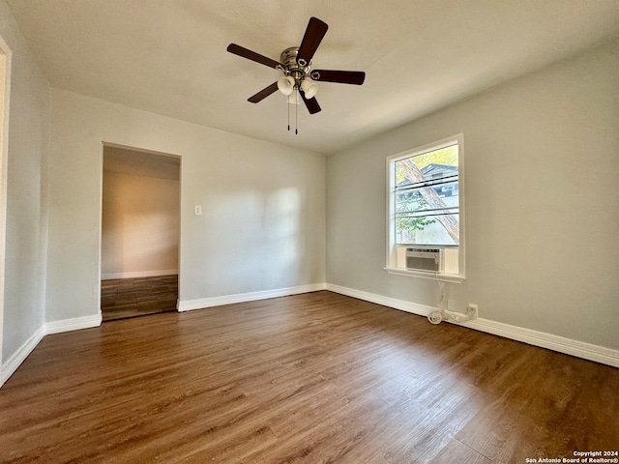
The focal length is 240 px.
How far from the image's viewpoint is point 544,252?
7.18 feet

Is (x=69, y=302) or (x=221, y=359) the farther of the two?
(x=69, y=302)

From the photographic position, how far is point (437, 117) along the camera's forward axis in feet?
9.76

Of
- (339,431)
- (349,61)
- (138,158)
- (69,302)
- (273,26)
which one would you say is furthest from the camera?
(138,158)

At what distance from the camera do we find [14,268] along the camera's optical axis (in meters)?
1.82

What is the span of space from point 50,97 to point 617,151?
5.15 metres

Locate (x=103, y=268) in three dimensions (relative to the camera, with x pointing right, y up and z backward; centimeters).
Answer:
(-473, -83, -557)

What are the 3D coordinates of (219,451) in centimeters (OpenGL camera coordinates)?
(-41, -101, -111)

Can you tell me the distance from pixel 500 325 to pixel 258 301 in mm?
3000

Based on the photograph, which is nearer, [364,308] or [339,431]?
[339,431]

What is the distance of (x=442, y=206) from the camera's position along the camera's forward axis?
297cm

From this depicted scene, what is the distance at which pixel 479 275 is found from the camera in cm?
259

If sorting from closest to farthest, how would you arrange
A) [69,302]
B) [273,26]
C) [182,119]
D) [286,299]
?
[273,26] → [69,302] → [182,119] → [286,299]

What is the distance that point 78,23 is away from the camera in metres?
1.77

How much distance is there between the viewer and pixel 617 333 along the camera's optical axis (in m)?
1.85

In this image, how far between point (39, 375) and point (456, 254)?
12.7 ft

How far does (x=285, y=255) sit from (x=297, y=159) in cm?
173

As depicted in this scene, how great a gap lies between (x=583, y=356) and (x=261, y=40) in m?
3.61

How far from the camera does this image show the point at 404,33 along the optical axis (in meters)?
1.83

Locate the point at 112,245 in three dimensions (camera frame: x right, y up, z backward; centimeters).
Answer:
(-461, -31, -568)

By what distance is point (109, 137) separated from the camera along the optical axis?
9.17 ft

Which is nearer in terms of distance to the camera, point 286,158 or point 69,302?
point 69,302

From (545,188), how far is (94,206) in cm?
455
